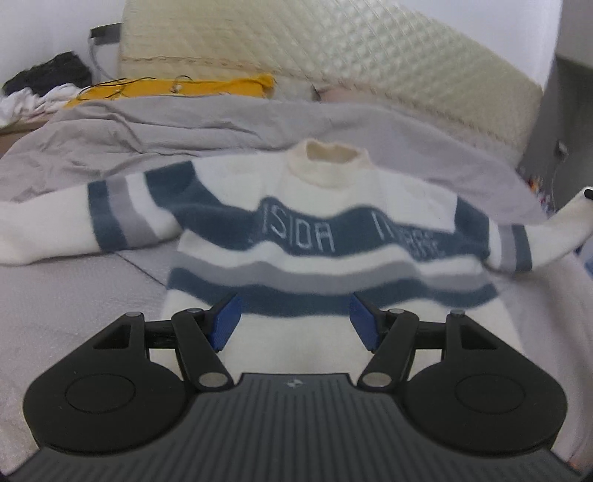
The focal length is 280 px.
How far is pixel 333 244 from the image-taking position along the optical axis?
1.158ft

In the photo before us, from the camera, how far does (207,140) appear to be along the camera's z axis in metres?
0.55

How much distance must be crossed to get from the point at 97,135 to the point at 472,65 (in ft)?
3.98

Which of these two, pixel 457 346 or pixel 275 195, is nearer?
pixel 457 346

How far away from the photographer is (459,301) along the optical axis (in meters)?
0.30

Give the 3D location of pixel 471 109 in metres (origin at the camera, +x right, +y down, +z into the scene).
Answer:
(0.691, -0.489, 0.843)

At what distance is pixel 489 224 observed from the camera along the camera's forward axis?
45.1 cm

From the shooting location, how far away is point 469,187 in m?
0.66

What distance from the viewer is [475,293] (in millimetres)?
318

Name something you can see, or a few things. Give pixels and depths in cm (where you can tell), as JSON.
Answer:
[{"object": "lettered blue band", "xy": [334, 230]}, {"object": "bed", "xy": [74, 304], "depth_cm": 22.0}]

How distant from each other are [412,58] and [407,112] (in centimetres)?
20.7

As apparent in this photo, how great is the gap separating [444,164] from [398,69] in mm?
400

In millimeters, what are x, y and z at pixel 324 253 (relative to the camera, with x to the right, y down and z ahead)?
(36, 21, 339)

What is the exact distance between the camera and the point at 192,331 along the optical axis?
80 millimetres

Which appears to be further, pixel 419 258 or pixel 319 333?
pixel 419 258

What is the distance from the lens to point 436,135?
2.157 feet

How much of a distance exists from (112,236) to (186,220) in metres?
0.10

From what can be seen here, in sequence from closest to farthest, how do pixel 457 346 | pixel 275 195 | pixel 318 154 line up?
pixel 457 346, pixel 275 195, pixel 318 154
